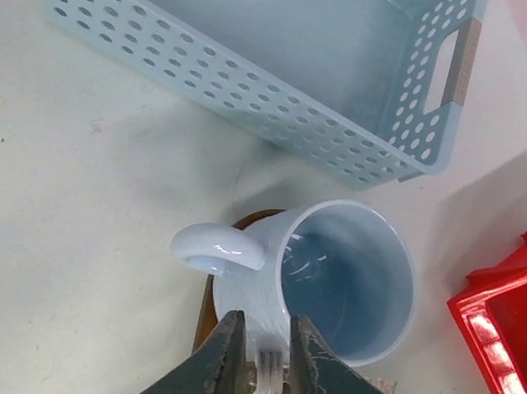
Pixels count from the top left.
The distance from the gripper fingertips to the light blue mug at pixel <349, 281> is what?
(1) 19.1 cm
(2) 6.9 cm
(3) 4.2 cm
(4) 11.5 cm
(1)
